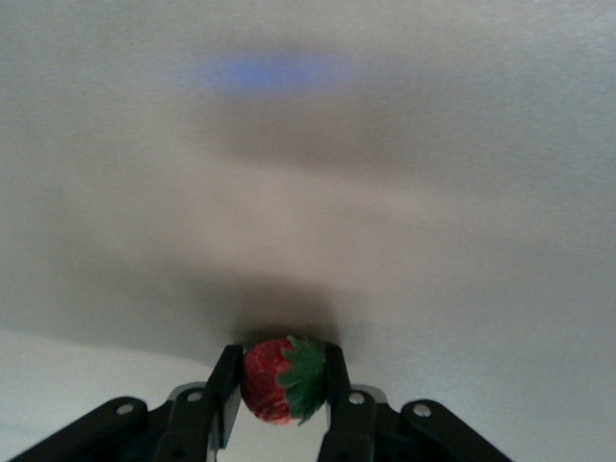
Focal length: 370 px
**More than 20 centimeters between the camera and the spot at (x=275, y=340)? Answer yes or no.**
no

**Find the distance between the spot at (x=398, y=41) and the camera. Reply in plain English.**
It's 9.5 centimeters away.

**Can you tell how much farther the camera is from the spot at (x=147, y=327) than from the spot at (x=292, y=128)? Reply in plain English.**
The spot at (x=147, y=327) sits 4.5 centimeters further back.

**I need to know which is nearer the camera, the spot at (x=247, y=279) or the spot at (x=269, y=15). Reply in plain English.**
Pretty sure it's the spot at (x=269, y=15).

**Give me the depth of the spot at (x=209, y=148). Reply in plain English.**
11.3 centimeters, roughly.

